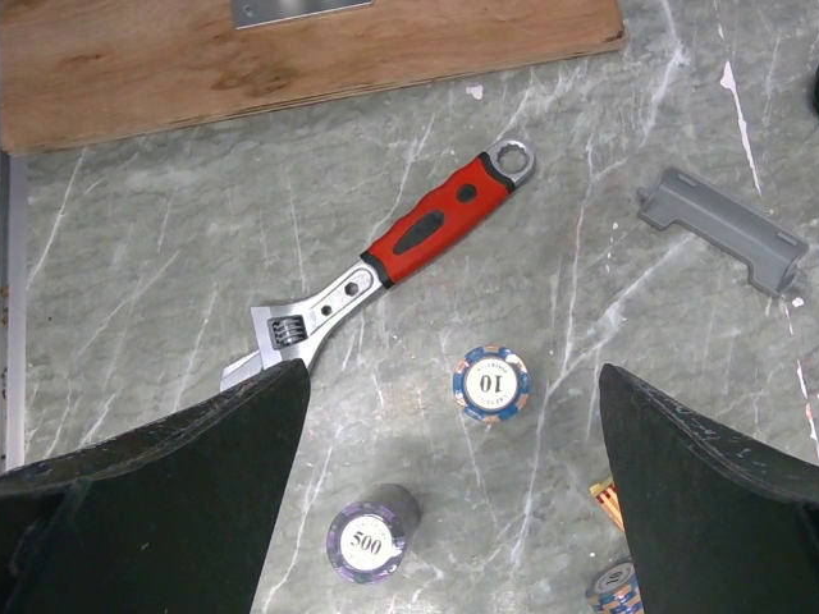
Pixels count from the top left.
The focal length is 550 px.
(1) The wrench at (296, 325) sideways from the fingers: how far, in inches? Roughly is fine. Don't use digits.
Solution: four inches left
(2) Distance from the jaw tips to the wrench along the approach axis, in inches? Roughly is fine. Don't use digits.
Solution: five inches
